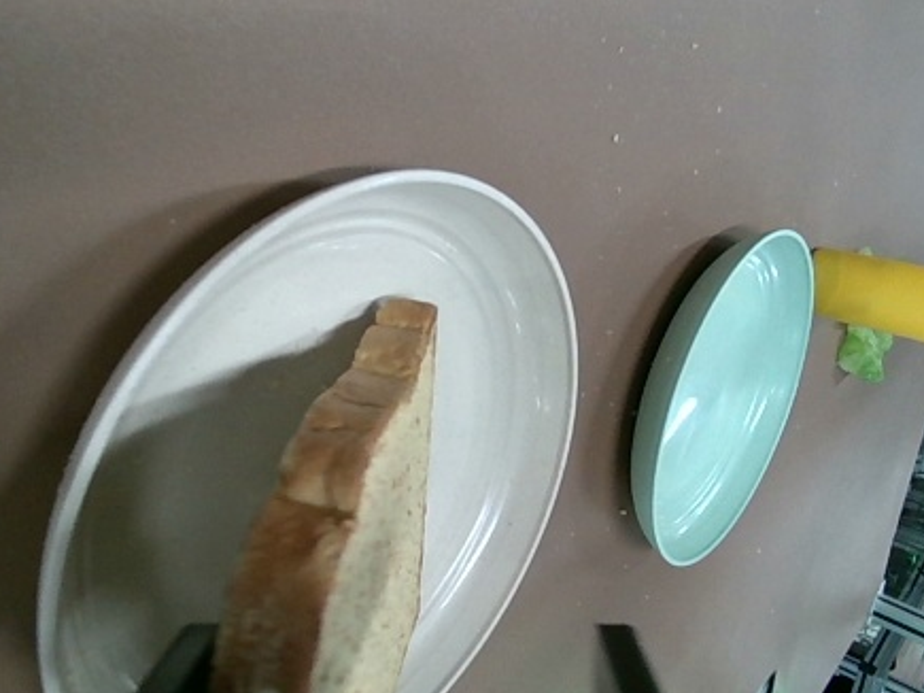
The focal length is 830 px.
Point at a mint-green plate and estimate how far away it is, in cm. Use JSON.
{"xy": [723, 379], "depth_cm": 50.3}
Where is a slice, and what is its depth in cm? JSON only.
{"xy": [321, 611], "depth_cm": 13.4}
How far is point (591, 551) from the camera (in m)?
0.439
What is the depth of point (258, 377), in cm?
21.9
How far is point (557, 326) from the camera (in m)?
0.304
